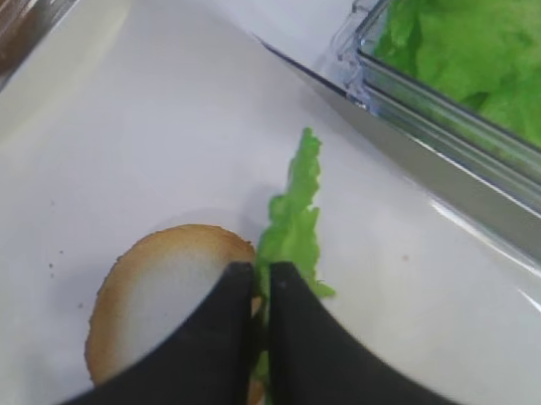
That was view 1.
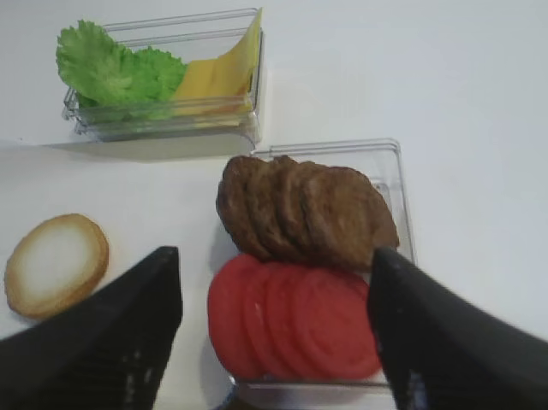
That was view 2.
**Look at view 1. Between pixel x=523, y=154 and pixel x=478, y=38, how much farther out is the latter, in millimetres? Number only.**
29

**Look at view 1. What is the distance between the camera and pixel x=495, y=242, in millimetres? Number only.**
215

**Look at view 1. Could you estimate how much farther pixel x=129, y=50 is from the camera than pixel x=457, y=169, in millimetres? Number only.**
88

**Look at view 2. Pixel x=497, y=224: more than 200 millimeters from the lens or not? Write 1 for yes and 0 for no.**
1

